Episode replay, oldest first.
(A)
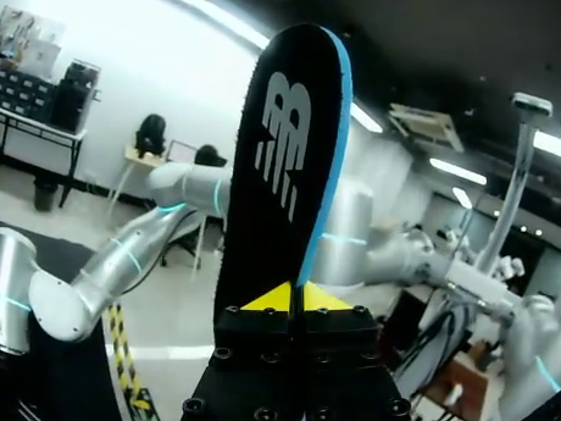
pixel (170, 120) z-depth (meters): 2.72
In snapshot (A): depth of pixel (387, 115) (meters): 3.85
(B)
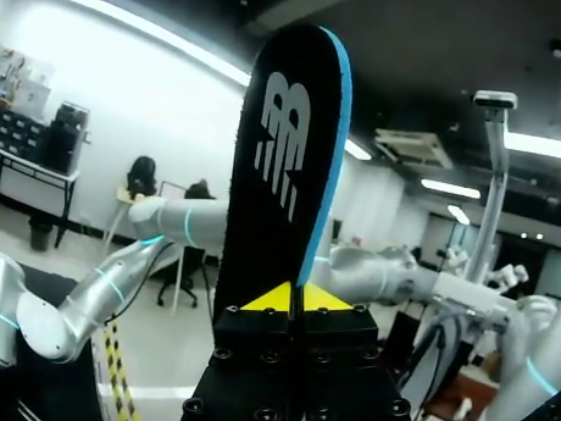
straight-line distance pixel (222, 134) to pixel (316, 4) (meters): 2.02
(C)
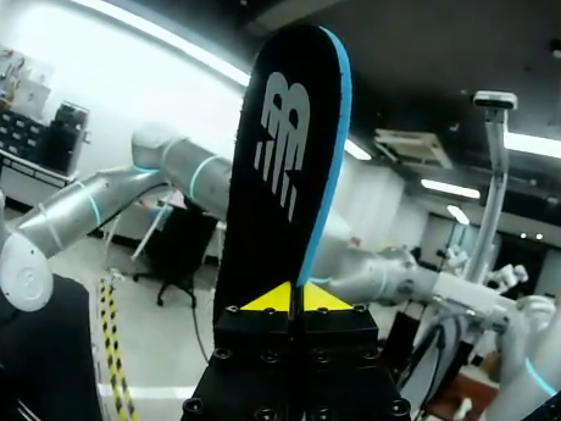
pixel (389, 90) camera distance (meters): 3.09
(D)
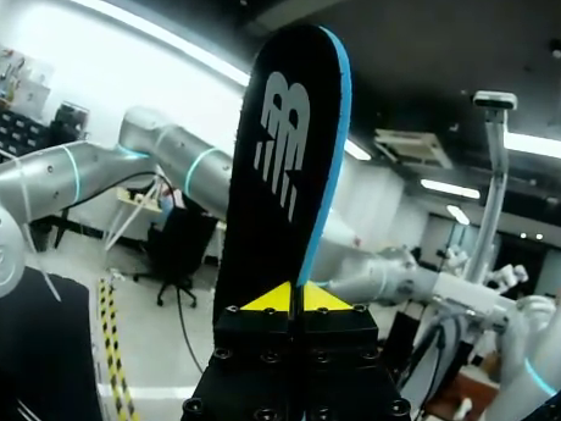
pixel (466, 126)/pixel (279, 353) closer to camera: pixel (279, 353)
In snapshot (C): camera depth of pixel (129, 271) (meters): 2.32
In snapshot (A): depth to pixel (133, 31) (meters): 1.97
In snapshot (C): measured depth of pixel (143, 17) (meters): 1.84
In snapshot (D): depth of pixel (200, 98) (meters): 2.90
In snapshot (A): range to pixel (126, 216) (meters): 2.56
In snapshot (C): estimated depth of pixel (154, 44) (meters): 2.33
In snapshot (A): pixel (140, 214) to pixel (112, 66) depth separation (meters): 0.76
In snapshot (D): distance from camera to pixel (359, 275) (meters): 0.46
